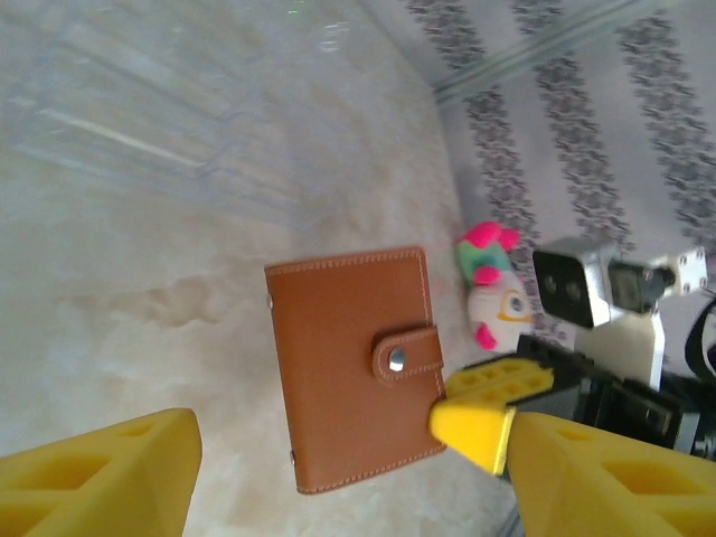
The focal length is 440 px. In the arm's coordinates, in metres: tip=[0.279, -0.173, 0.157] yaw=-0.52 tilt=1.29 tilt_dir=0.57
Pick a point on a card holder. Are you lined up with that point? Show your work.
Card holder: pixel (356, 363)
Spot straight below the gripper: (21, 476)
Gap right in the image ≈ 0.081 m
Gap up in the image ≈ 0.052 m
Image right, in the arm's axes = (cos(yaw), sin(yaw)) = (cos(-0.52), sin(-0.52)) = (0.868, -0.497)
Image up, in the arm's axes = (-sin(yaw), cos(yaw)) = (0.497, 0.868)
Move = gap right × image right + gap up × image up = 0.081 × (0.868, -0.497) + 0.052 × (0.497, 0.868) = (0.096, 0.005) m
New position = tip + move = (0.279, -0.173) + (0.096, 0.005) = (0.375, -0.168) m
Length of the move = √(0.096² + 0.005²) = 0.096 m
Lined up (within 0.02 m)? 0.096 ≥ 0.02, so no
